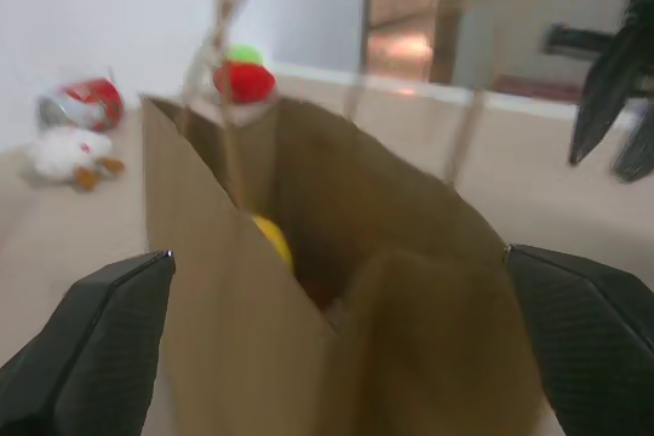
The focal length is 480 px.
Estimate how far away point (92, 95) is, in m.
0.611
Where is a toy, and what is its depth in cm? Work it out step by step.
Location: (69, 154)
Opposite edges: (70, 182), (85, 129)
Apparent size = sqrt((85 - 70)^2 + (182 - 129)^2) = 55 px
True size ≈ 5.8 cm
Distance = focal length * true size / apparent size = 480 * 5.8 / 55 = 50.6 cm
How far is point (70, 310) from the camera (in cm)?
7.2
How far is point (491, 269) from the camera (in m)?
0.103
